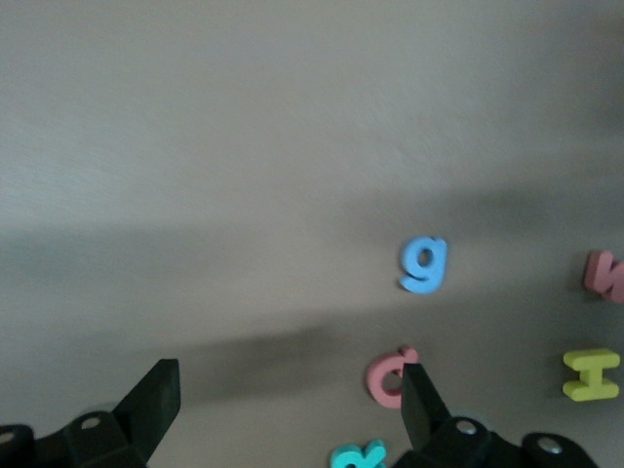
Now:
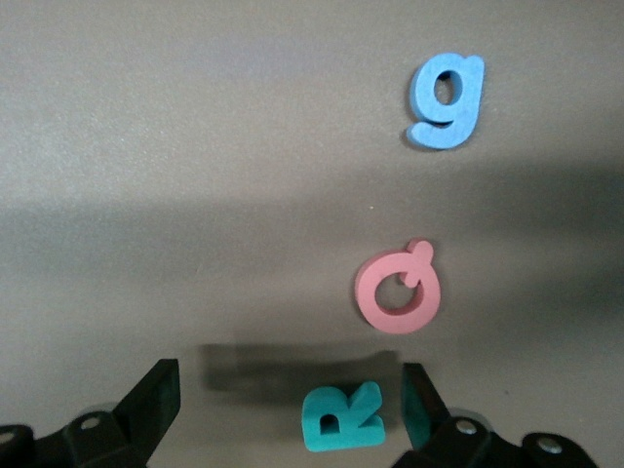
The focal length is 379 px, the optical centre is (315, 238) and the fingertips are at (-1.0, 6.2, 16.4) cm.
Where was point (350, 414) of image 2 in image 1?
[364, 463]
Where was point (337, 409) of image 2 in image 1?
[356, 459]
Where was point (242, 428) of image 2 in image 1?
out of view
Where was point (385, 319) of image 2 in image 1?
[388, 399]
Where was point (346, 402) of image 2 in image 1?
[361, 454]
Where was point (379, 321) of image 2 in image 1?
[384, 400]
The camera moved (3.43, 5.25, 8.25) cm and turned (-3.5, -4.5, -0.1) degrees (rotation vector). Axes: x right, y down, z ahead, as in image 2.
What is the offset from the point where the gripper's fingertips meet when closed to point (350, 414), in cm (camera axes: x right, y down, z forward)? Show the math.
Same point in image 1: (364, 463)
Lens distortion: small
Corrected for the turn = (364, 463) rotated by (3.5, 4.5, 0.1) degrees = (392, 436)
Parallax in x = 392 − 350 = 42 px
Pixels from centre = 392 − 315 = 77 px
Depth = (focal length × move right − pixels from centre × move ahead) / parallax = (379 × 3.43 − 77 × 8.25) / 42 = (1299.97 − 635.25) / 42 = 664.72 / 42 = 15.8 cm
Right of the camera = (x − centre x) × depth / focal length = (350 − 315) × 15.8 / 379 = 1.5 cm
Down from the camera = (y − centre y) × depth / focal length = (414 − 238) × 15.8 / 379 = 7.3 cm
From the fingertips = (right, down, depth) − fingertips = (1.5, 7.3, 15.8) − (-1.0, 6.2, 16.4) = (2.5, 1.1, -0.6) cm
If I closed now, would that point be between the fingertips? maybe
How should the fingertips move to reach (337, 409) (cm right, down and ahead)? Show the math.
Same point in image 1: (356, 459)
Lens distortion: small
Corrected for the turn = (356, 459) rotated by (3.5, 4.5, 0.1) degrees = (384, 431)
Parallax in x = 384 − 337 = 47 px
Pixels from centre = 384 − 315 = 69 px
Depth = (focal length × move right − pixels from centre × move ahead) / parallax = (379 × 3.43 − 69 × 8.25) / 47 = (1299.97 − 569.25) / 47 = 730.72 / 47 = 15.5 cm
Right of the camera = (x − centre x) × depth / focal length = (337 − 315) × 15.5 / 379 = 0.9 cm
Down from the camera = (y − centre y) × depth / focal length = (409 − 238) × 15.5 / 379 = 7.0 cm
From the fingertips = (right, down, depth) − fingertips = (0.9, 7.0, 15.5) − (-1.0, 6.2, 16.4) = (1.9, 0.8, -0.9) cm
If I closed now, would that point be between the fingertips? yes
